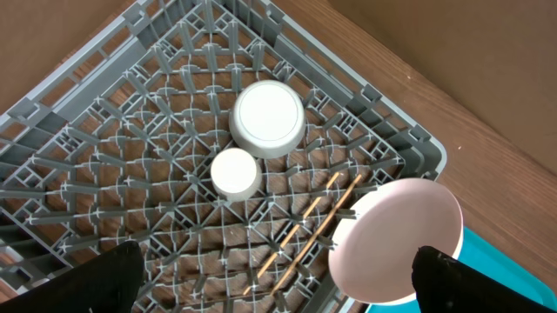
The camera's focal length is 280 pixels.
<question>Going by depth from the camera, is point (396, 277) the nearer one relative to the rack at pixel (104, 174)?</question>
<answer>yes</answer>
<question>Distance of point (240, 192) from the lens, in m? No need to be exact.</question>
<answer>roughly 0.36 metres</answer>
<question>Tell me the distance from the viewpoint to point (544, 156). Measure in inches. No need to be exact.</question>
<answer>roughly 21 inches</answer>
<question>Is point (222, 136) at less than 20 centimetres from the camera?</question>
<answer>no</answer>
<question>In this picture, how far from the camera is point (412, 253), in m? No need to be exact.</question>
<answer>roughly 0.34 metres</answer>
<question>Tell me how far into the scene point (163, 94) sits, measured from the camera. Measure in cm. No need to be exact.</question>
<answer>roughly 47 centimetres</answer>
